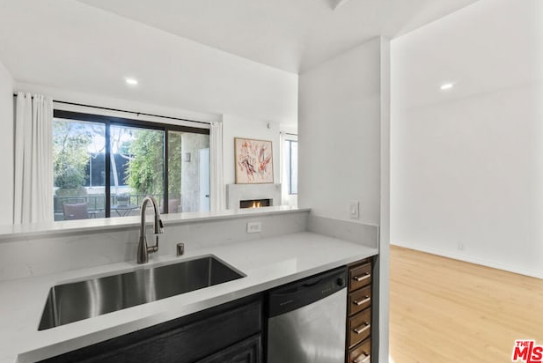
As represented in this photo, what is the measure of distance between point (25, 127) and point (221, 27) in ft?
11.5

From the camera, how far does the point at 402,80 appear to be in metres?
3.36

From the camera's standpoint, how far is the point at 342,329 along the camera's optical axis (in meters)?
1.42

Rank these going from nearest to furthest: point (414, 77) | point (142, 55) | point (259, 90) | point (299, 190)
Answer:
point (299, 190)
point (142, 55)
point (414, 77)
point (259, 90)

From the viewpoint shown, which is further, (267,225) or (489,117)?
(489,117)

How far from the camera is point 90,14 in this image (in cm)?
199

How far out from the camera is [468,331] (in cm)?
211

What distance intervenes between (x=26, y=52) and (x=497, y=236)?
6.06 m

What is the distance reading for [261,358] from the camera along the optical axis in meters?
1.14

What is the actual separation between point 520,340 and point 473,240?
83.8 inches

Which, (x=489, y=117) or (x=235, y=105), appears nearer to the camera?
(x=489, y=117)

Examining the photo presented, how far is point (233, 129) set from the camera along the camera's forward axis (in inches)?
213

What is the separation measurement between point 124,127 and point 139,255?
3.76 metres

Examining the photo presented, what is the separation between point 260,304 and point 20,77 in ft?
13.7

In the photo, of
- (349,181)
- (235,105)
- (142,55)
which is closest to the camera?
(349,181)

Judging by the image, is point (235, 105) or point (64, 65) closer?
point (64, 65)

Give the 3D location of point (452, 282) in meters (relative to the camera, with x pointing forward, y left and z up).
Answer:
(3.08, -2.18, -1.21)

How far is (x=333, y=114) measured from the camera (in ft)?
6.41

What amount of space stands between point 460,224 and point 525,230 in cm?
72

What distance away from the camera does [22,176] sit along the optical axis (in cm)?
343

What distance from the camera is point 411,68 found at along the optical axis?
298 centimetres

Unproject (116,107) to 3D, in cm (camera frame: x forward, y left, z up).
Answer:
(419, 251, 119)

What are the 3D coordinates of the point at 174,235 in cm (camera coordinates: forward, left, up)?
(155, 58, -32)
